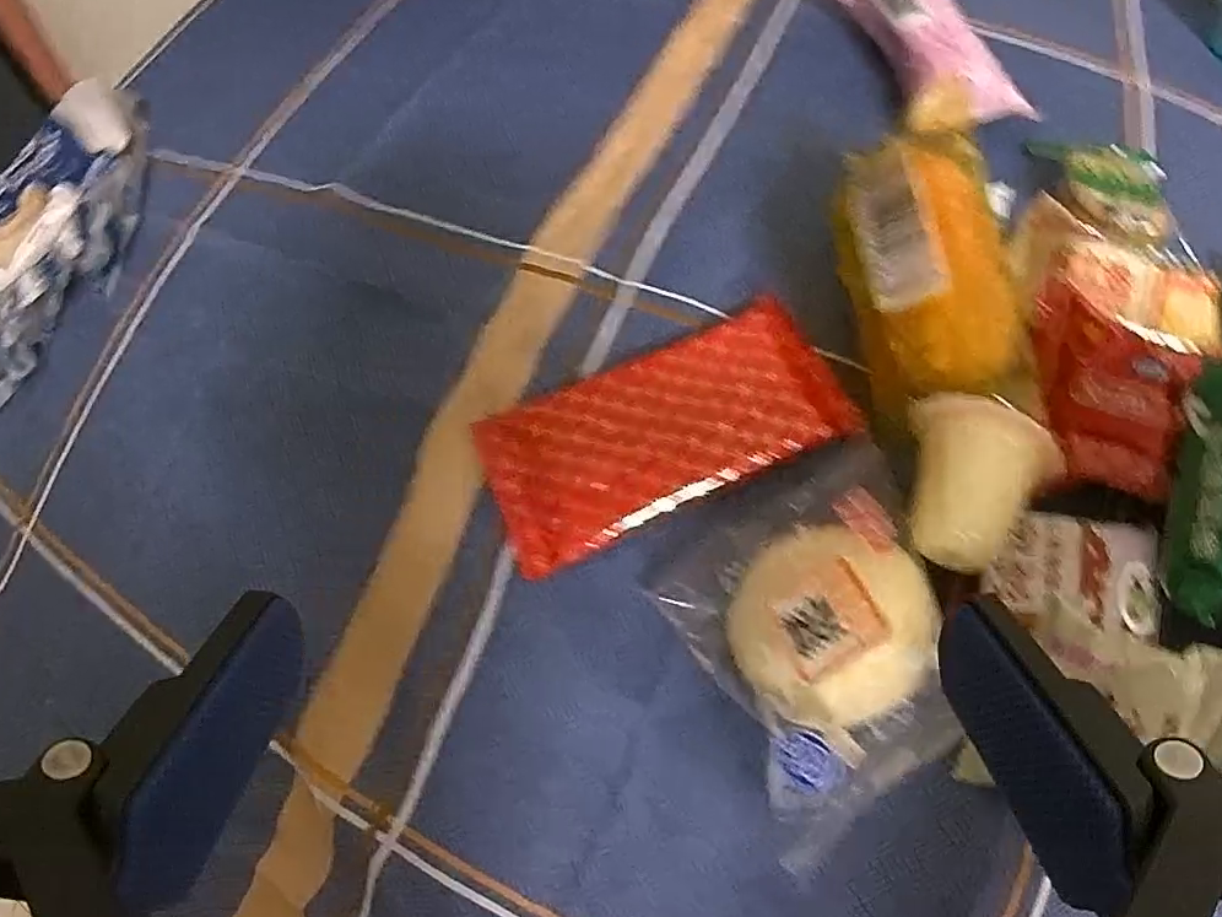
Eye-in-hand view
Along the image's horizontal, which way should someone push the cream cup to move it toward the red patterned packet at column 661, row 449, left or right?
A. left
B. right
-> A. left
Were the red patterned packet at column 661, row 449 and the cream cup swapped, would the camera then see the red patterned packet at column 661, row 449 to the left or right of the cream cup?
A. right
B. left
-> A. right
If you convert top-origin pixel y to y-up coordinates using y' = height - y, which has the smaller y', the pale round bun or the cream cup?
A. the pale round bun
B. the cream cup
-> A. the pale round bun
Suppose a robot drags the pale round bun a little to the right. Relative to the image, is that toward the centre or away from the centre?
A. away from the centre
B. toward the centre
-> A. away from the centre
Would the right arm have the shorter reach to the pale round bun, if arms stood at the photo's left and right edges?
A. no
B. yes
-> B. yes
